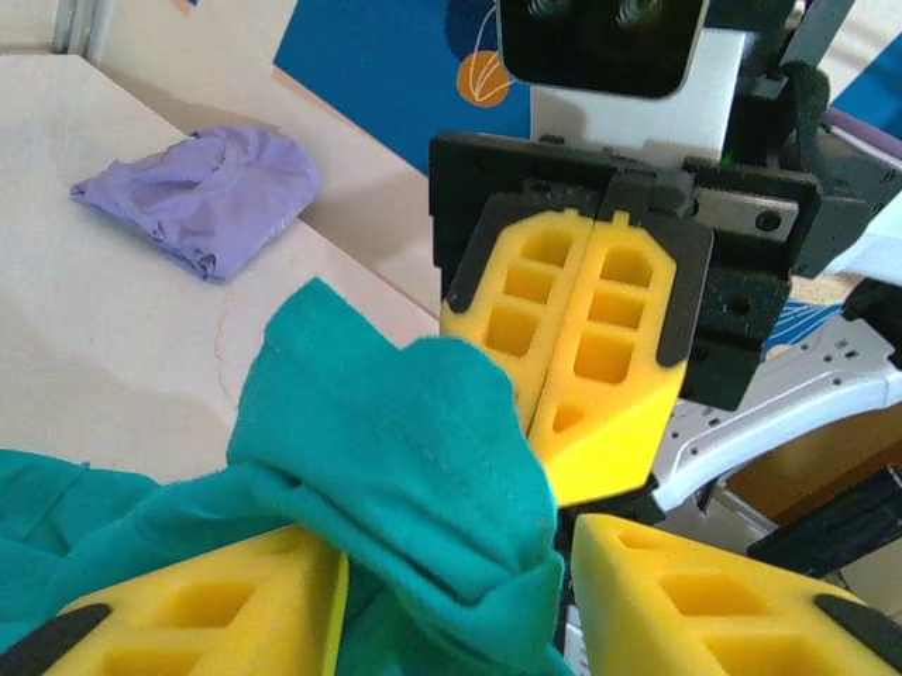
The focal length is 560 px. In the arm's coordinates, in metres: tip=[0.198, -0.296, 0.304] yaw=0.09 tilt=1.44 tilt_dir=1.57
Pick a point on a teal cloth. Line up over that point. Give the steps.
Teal cloth: pixel (371, 442)
Going straight down, the gripper lands at: (461, 543)
Gap right in the picture ≈ -0.024 m
Gap up in the picture ≈ -0.003 m
Picture right, in the arm's axes = (cos(yaw), sin(yaw)) = (cos(0.09), sin(0.09)) = (0.996, 0.090)
Picture up, in the arm's axes = (-sin(yaw), cos(yaw)) = (-0.090, 0.996)
Move = gap right × picture right + gap up × picture up = -0.024 × (0.996, 0.090) + (-0.003) × (-0.090, 0.996) = (-0.024, -0.005) m
New position = tip + move = (0.198, -0.296) + (-0.024, -0.005) = (0.174, -0.301) m
Distance to move = √((-0.024)² + (-0.005)²) = 0.025 m
Already lined up (within 0.02 m)? 0.025 ≥ 0.02, so no
